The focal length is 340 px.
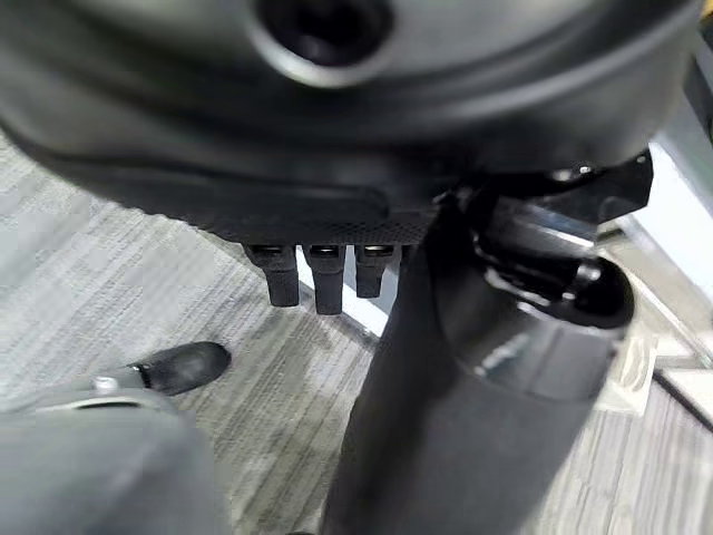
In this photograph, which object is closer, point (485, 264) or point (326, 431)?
point (485, 264)

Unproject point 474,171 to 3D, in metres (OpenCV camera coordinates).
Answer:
(0.018, -0.019, 0.059)

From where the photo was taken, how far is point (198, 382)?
1.587 feet

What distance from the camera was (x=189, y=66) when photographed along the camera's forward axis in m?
0.042

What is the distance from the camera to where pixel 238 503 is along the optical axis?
1.631 ft

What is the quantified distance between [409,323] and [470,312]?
0.016m

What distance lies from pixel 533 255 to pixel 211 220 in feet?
0.224

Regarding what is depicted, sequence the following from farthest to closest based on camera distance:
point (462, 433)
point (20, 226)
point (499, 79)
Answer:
point (20, 226) → point (462, 433) → point (499, 79)

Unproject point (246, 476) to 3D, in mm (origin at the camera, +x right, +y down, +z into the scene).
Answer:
(-187, 291, 503)

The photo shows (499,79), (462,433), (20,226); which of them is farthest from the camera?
(20,226)

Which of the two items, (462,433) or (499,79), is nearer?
(499,79)

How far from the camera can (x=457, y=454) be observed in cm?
7.1

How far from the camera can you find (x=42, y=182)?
498mm

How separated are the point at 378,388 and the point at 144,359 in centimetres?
51.6

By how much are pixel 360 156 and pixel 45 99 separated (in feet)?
0.147

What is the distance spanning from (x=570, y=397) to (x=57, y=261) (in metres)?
0.647

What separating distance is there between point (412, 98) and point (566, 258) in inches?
1.59

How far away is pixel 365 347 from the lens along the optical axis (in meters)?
0.589

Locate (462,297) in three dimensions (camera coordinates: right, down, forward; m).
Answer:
(0.017, 0.003, 0.063)

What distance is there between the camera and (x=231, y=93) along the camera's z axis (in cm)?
4.5

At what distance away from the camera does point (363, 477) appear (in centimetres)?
9.2

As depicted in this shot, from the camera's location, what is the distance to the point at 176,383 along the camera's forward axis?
1.524 feet

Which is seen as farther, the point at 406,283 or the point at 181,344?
the point at 181,344
